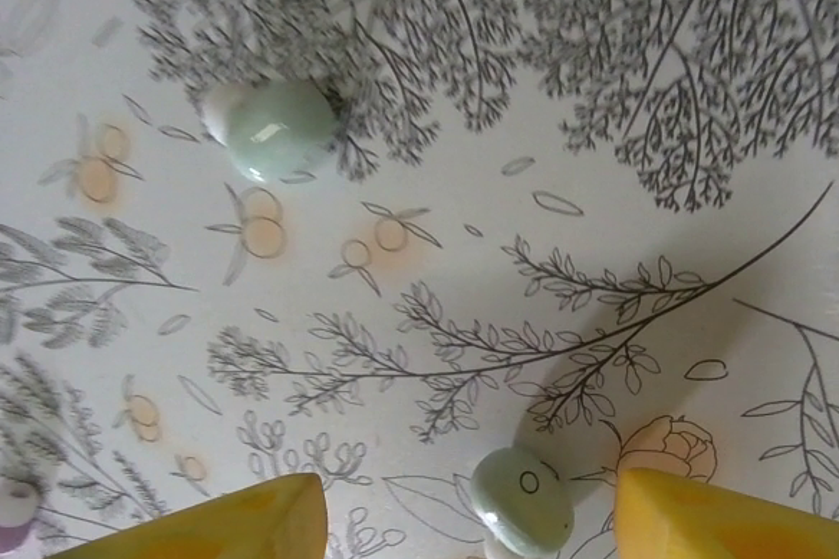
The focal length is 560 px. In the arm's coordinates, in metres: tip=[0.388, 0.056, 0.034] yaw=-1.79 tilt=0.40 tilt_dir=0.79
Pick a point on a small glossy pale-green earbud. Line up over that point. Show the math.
Small glossy pale-green earbud: at (276, 127)
Going straight down, the gripper lands at: (491, 462)
Offset right in the image ≈ -0.038 m
Offset up in the image ≈ 0.061 m
Image right, in the arm's axes = (cos(yaw), sin(yaw)) = (cos(-1.79), sin(-1.79)) = (-0.217, -0.976)
Image up, in the arm's axes = (-sin(yaw), cos(yaw)) = (0.976, -0.217)
Move = offset right × image right + offset up × image up = -0.038 × (-0.217, -0.976) + 0.061 × (0.976, -0.217) = (0.068, 0.024) m
Goal = tip + move = (0.388, 0.056) + (0.068, 0.024) = (0.456, 0.080) m
Length of the move = √(0.068² + 0.024²) = 0.072 m
Lined up to begin with (within 0.02 m)? 0.072 ≥ 0.02, so no
